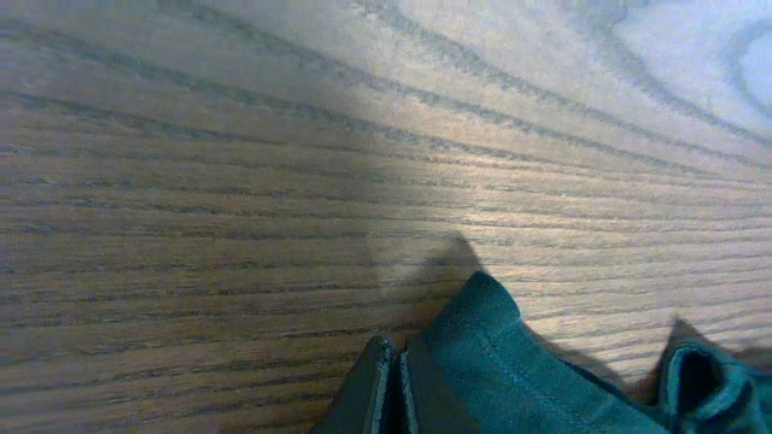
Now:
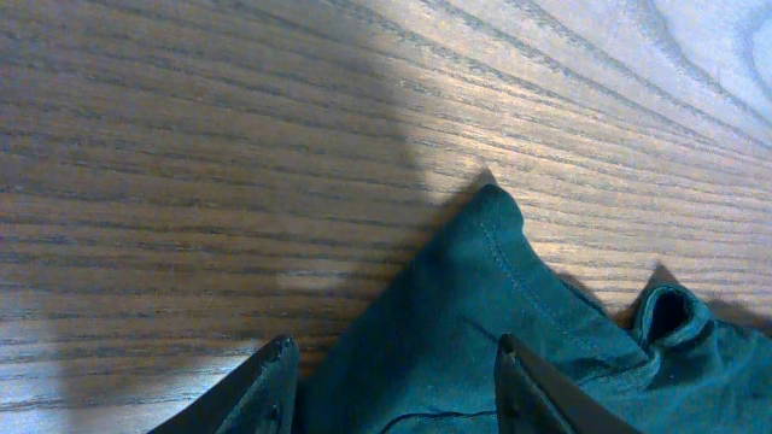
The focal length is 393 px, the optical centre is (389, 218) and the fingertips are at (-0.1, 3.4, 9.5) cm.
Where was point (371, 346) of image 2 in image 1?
out of view
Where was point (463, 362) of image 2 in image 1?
out of view
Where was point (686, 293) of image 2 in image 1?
[713, 353]
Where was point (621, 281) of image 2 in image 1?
[636, 345]
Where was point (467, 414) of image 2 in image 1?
out of view
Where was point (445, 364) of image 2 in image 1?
out of view
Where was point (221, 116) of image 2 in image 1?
[154, 246]
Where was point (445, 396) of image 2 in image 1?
out of view
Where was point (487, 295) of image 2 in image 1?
[482, 400]
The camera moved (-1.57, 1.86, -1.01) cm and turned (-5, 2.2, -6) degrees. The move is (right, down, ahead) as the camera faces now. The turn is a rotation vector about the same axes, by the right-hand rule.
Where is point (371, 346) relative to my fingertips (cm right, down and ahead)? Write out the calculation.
Match in image 1: out of view, so can't triangulate
Depth by eye ≈ 11.1 cm
Right of the camera = (x − centre x) × depth / focal length = (371 − 389) × 11.1 / 393 = -0.5 cm
Down from the camera = (y − centre y) × depth / focal length = (346 − 218) × 11.1 / 393 = 3.6 cm
Offset = (right, down, depth) − fingertips = (-0.5, 3.6, 11.1) − (-0.1, 3.4, 9.5) = (-0.4, 0.2, 1.6) cm
Between the fingers? maybe
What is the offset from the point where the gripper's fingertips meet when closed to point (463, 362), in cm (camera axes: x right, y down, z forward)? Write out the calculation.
Match in image 1: out of view, so can't triangulate
Depth by eye ≈ 11.9 cm
Right of the camera = (x − centre x) × depth / focal length = (463 − 389) × 11.9 / 393 = 2.2 cm
Down from the camera = (y − centre y) × depth / focal length = (362 − 218) × 11.9 / 393 = 4.4 cm
Offset = (right, down, depth) − fingertips = (2.2, 4.4, 11.9) − (-0.1, 3.4, 9.5) = (2.3, 1.0, 2.4) cm
Between the fingers? no
